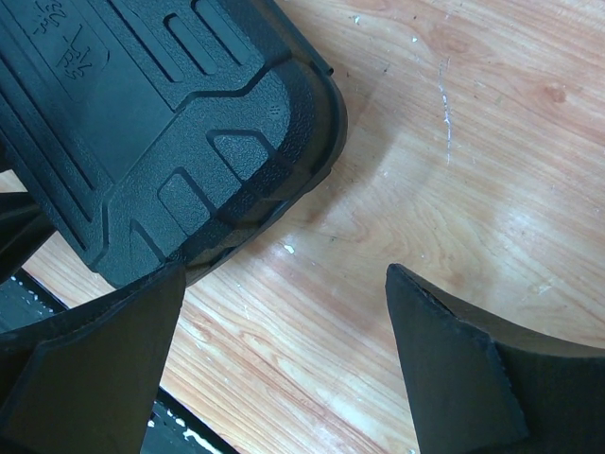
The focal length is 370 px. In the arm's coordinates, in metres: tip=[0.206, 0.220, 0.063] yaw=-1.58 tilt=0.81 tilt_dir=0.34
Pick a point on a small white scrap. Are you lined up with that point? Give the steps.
Small white scrap: at (190, 432)
Going straight down, the gripper lands at: (320, 250)
Offset right in the picture ≈ -0.094 m
Offset up in the picture ≈ -0.133 m
Picture right, in the arm's axes = (cos(yaw), sin(yaw)) = (cos(-1.58), sin(-1.58)) = (-0.009, -1.000)
Picture up, in the arm's axes = (-sin(yaw), cos(yaw)) = (1.000, -0.009)
Move = offset right * picture right + offset up * picture up = -0.094 * (-0.009, -1.000) + (-0.133) * (1.000, -0.009) = (-0.132, 0.095) m
Target = tip + move = (0.206, 0.220) + (-0.132, 0.095) = (0.074, 0.315) m
Distance to move = sqrt((-0.132)^2 + 0.095^2) = 0.163 m
Lined up (within 0.02 m)? 0.163 >= 0.02, so no
